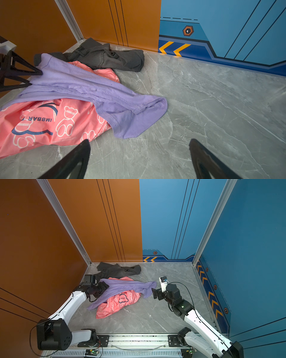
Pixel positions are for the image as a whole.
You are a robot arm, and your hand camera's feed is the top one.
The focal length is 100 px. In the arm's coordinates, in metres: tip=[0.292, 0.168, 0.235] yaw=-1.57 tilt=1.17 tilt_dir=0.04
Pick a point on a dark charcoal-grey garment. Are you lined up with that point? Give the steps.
Dark charcoal-grey garment: at (105, 56)
Going straight down, the gripper lands at: (146, 165)
Gap right in the image ≈ -0.158 m
Gap up in the image ≈ 0.356 m
Image right, in the arm's axes = (cos(yaw), sin(yaw)) = (cos(-1.57), sin(-1.57)) = (0.001, -1.000)
Image up, in the arm's axes = (-sin(yaw), cos(yaw)) = (1.000, 0.001)
Move = gap right * image right + gap up * image up = -0.158 * (0.001, -1.000) + 0.356 * (1.000, 0.001) = (0.356, 0.158) m
Target = tip + move = (0.292, 0.168) + (0.356, 0.158) = (0.648, 0.326) m
Length of the move = sqrt(0.356^2 + 0.158^2) = 0.389 m
Lined up (within 0.02 m)? 0.389 >= 0.02, so no
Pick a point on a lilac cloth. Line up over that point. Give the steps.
Lilac cloth: at (77, 83)
Going straight down, the gripper lands at: (146, 165)
Gap right in the image ≈ -0.191 m
Gap up in the image ≈ 0.178 m
Image right, in the arm's axes = (cos(yaw), sin(yaw)) = (cos(-1.57), sin(-1.57)) = (0.001, -1.000)
Image up, in the arm's axes = (-sin(yaw), cos(yaw)) = (1.000, 0.001)
Move = gap right * image right + gap up * image up = -0.191 * (0.001, -1.000) + 0.178 * (1.000, 0.001) = (0.178, 0.191) m
Target = tip + move = (0.292, 0.168) + (0.178, 0.191) = (0.470, 0.359) m
Length of the move = sqrt(0.178^2 + 0.191^2) = 0.261 m
Lined up before moving (within 0.02 m)? 0.261 >= 0.02, so no
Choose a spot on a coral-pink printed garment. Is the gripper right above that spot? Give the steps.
Coral-pink printed garment: at (46, 122)
Going straight down, the gripper lands at: (146, 165)
Gap right in the image ≈ -0.242 m
Gap up in the image ≈ 0.077 m
Image right, in the arm's axes = (cos(yaw), sin(yaw)) = (cos(-1.57), sin(-1.57)) = (0.001, -1.000)
Image up, in the arm's axes = (-sin(yaw), cos(yaw)) = (1.000, 0.001)
Move = gap right * image right + gap up * image up = -0.242 * (0.001, -1.000) + 0.077 * (1.000, 0.001) = (0.077, 0.242) m
Target = tip + move = (0.292, 0.168) + (0.077, 0.242) = (0.369, 0.410) m
Length of the move = sqrt(0.077^2 + 0.242^2) = 0.254 m
Lined up (within 0.02 m)? 0.254 >= 0.02, so no
